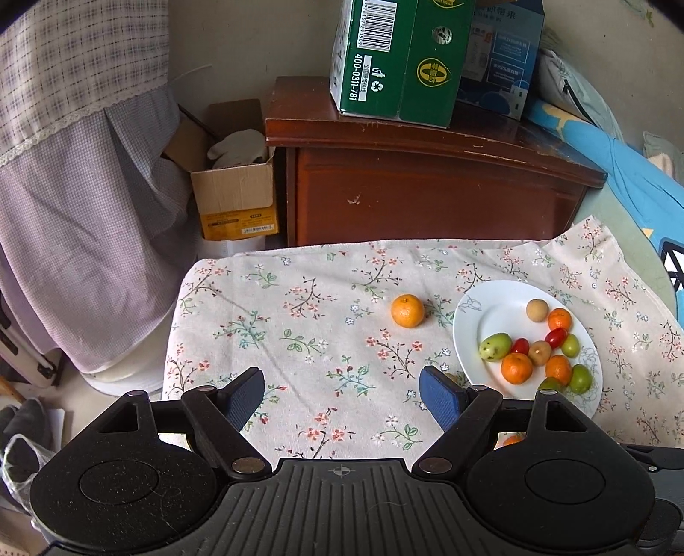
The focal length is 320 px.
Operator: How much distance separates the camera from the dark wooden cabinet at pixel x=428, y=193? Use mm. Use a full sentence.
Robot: The distance between the camera and the dark wooden cabinet at pixel x=428, y=193 comes out to 357 millimeters.
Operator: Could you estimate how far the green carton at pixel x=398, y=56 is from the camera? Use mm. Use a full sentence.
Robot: The green carton at pixel x=398, y=56 sits 229 millimeters from the camera.
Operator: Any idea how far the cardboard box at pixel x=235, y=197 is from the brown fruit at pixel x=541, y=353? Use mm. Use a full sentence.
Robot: Measured in 3D, the distance from the cardboard box at pixel x=235, y=197 to the brown fruit at pixel x=541, y=353 is 452 millimeters.
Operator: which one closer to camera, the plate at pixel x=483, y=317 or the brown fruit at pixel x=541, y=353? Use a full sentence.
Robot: Comparing the plate at pixel x=483, y=317 and the brown fruit at pixel x=541, y=353, the smaller distance from the camera belongs to the brown fruit.
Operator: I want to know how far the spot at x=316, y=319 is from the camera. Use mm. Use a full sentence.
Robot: Seen from the camera, the spot at x=316, y=319 lies at a depth of 321 millimeters.
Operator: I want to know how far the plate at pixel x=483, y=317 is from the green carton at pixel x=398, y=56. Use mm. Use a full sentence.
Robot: Measured in 3D, the distance from the plate at pixel x=483, y=317 to the green carton at pixel x=398, y=56 is 283 millimeters.
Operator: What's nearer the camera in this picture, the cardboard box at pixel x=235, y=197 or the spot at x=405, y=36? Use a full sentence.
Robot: In the depth comparison of the cardboard box at pixel x=235, y=197 and the spot at x=405, y=36, the closer one is the spot at x=405, y=36.
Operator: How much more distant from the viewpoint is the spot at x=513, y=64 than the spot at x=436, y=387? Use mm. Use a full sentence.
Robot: The spot at x=513, y=64 sits deeper in the scene than the spot at x=436, y=387, by 270 millimeters.
